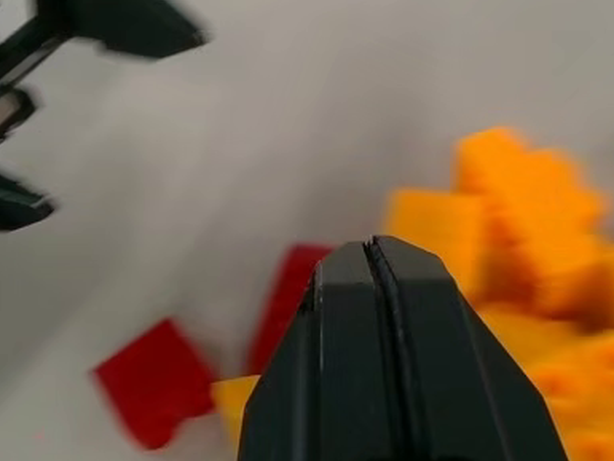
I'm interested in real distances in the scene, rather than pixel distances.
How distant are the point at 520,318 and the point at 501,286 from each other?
0.01 m

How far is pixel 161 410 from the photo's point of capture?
7.37 inches

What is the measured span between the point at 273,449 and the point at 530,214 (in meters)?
0.14

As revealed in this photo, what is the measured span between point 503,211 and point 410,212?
0.03m

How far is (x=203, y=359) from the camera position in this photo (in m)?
0.20

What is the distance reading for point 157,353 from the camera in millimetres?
199

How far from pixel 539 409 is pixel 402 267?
0.02 metres

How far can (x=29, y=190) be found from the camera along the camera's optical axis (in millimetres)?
173

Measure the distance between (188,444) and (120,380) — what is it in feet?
0.09

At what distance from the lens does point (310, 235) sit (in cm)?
23.6

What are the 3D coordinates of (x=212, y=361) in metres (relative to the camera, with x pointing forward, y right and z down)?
(0.211, -0.031, 0.043)

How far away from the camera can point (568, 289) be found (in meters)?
0.17

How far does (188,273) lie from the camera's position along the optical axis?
0.781 feet

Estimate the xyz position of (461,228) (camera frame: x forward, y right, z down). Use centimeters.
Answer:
(18.6, 4.6, -0.1)

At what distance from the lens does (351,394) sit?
6.3cm

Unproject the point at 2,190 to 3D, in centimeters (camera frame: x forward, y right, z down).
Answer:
(16.9, -8.0, -1.1)

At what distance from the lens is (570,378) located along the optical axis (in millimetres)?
135
